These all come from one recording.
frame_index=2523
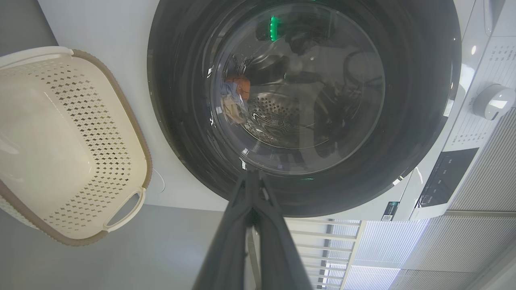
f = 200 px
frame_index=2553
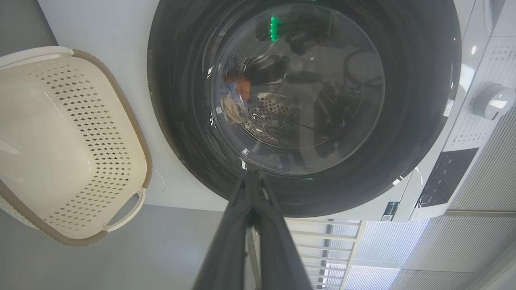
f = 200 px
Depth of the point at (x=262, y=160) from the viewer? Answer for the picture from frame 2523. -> 415 millimeters
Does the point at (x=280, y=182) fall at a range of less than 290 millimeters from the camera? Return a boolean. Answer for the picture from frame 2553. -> false
